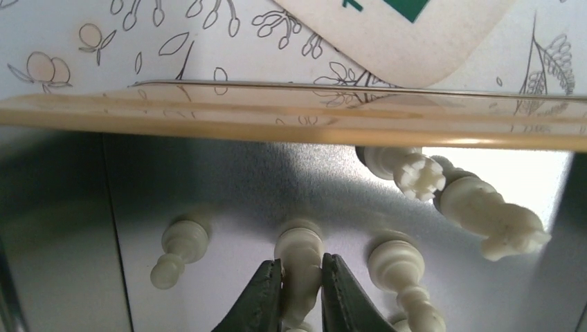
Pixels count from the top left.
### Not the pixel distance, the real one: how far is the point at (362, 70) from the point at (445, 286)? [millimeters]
89 millimeters

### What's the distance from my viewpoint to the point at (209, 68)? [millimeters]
95 millimeters

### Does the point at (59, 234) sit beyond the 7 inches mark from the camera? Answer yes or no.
No

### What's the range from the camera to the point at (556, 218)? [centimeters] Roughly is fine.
11 centimeters

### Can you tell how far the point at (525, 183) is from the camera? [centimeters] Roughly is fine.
10 centimeters

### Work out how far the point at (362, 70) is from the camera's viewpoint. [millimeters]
95 millimeters

